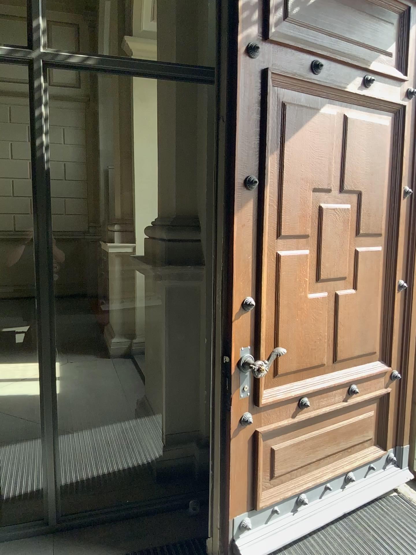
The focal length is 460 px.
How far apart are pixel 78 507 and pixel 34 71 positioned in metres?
2.24

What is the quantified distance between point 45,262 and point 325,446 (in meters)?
1.71

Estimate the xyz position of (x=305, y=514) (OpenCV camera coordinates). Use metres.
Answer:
(0.49, 1.21, 2.30)

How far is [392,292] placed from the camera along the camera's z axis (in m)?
2.57

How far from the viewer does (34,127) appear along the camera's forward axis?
7.09ft

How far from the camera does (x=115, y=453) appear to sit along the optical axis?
3107 millimetres

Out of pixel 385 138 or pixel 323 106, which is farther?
pixel 385 138

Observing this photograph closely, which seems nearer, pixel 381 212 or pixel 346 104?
pixel 346 104

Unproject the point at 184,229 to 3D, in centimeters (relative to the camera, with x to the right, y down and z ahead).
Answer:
(-14, -25, 282)

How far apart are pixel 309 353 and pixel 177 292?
3.13ft

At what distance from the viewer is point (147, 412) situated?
11.2 ft

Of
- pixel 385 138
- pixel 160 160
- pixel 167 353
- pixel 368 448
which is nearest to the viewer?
pixel 385 138

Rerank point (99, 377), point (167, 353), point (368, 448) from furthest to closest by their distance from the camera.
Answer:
point (99, 377), point (167, 353), point (368, 448)

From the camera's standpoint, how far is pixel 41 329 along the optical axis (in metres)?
2.26

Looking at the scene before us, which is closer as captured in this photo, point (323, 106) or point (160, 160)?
point (323, 106)

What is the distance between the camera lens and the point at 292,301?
2.17 m

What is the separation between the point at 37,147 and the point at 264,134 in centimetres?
106

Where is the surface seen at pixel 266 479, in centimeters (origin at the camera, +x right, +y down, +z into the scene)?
(28, 99, 220)

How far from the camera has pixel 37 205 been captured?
2.22 metres

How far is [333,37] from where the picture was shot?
2141 millimetres

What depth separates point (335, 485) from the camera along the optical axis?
2445 millimetres

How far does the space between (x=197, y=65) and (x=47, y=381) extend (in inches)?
76.1

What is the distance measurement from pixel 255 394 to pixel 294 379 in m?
0.27
